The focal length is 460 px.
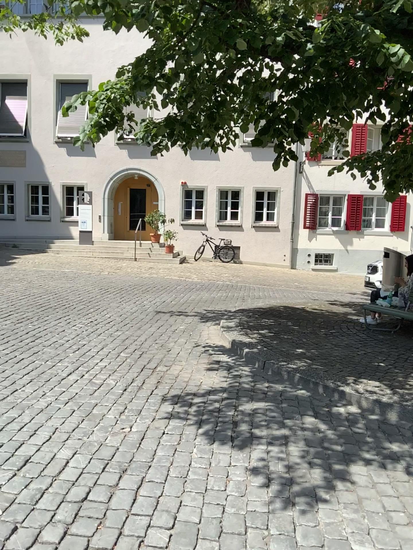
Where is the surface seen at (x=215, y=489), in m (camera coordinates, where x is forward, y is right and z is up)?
(2.57, 0.04, -1.21)

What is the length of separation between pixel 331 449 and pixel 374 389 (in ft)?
4.01

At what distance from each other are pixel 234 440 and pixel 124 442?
75 centimetres

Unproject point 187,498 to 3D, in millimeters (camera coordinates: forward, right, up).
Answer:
(2479, -109, -1217)

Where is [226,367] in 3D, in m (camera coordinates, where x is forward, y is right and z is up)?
(4.69, 0.19, -0.96)

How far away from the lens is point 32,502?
2.38m

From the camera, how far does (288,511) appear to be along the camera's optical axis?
2.41m

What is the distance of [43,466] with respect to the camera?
8.93 feet

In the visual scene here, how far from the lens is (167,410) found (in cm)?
363

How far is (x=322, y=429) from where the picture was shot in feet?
11.1

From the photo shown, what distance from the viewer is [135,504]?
2.40 metres

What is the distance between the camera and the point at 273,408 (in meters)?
3.74

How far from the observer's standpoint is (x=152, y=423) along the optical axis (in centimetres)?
339

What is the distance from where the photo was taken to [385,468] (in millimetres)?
2869
